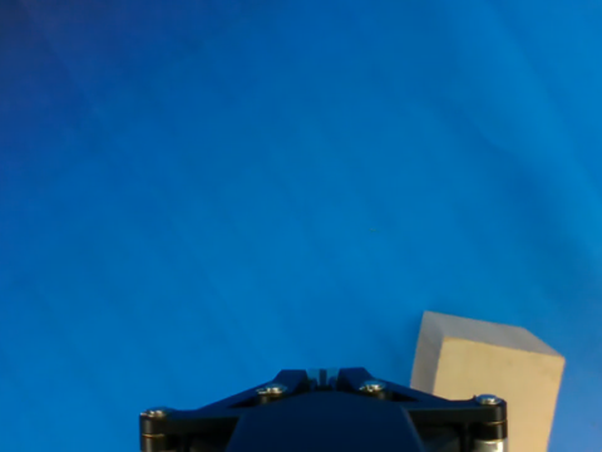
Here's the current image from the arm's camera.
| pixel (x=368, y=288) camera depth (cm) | 32.5 |
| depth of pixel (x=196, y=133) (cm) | 32.6 |
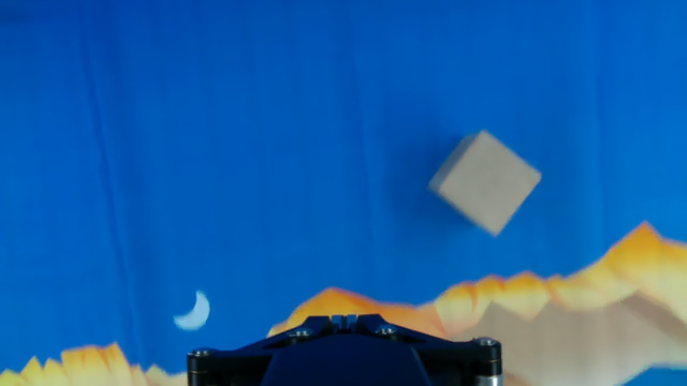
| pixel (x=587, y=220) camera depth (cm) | 44.3 |
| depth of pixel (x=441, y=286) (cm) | 45.0 |
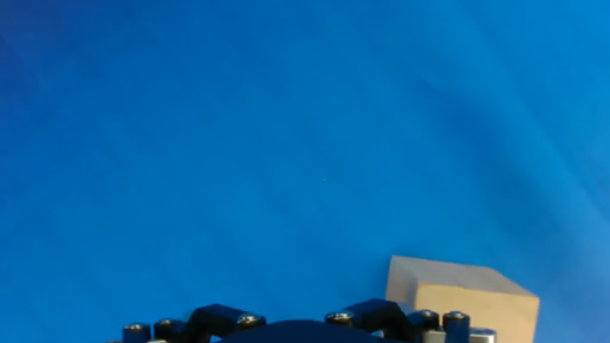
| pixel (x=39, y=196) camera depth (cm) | 31.4 |
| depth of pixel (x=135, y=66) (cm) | 30.9 |
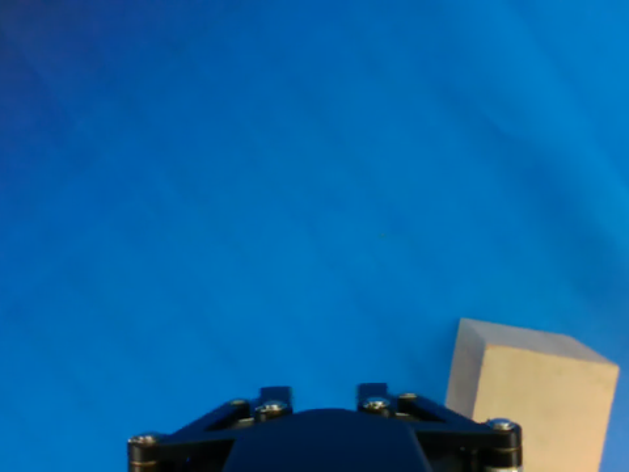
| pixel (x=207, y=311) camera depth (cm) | 35.5 |
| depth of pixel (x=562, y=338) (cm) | 32.3 |
